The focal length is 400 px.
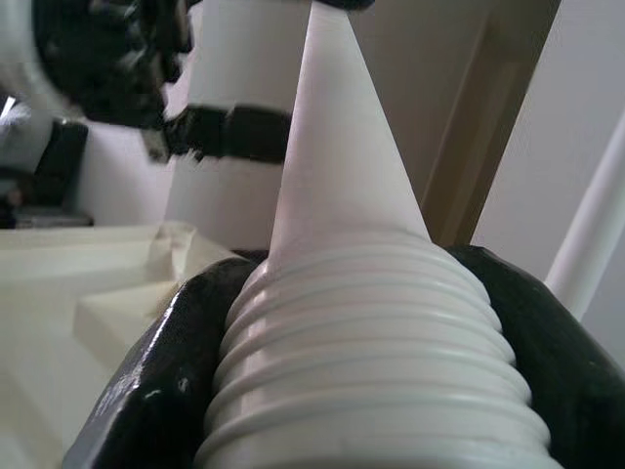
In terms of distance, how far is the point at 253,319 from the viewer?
61mm

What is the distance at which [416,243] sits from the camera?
6.6cm

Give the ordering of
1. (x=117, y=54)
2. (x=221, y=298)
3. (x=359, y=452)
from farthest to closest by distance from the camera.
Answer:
(x=117, y=54), (x=221, y=298), (x=359, y=452)

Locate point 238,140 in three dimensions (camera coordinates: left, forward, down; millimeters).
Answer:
(32, 169, -38)

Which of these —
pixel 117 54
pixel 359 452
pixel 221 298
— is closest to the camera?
pixel 359 452

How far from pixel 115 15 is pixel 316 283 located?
109mm

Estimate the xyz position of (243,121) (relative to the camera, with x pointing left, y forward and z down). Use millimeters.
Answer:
(30, 167, -45)

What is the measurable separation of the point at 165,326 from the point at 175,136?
0.345 feet

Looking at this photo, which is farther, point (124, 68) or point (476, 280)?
point (124, 68)

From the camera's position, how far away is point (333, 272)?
6.0cm

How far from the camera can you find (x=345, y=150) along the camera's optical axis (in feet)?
0.277

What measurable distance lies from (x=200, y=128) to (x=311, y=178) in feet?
0.316

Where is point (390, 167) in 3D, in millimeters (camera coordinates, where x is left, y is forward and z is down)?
(-16, 83, -13)

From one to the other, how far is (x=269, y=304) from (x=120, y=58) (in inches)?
3.99

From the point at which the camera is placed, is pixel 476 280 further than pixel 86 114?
No

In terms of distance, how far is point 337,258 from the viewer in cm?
6.2

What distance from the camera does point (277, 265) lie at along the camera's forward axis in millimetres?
66

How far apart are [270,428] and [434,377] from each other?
0.024m

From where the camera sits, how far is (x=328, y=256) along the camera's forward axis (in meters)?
0.062

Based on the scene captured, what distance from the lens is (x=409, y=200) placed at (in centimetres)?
7.9

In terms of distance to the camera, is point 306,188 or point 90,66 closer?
point 306,188

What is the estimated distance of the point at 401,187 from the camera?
8.1cm

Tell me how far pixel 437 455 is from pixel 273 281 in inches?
1.30
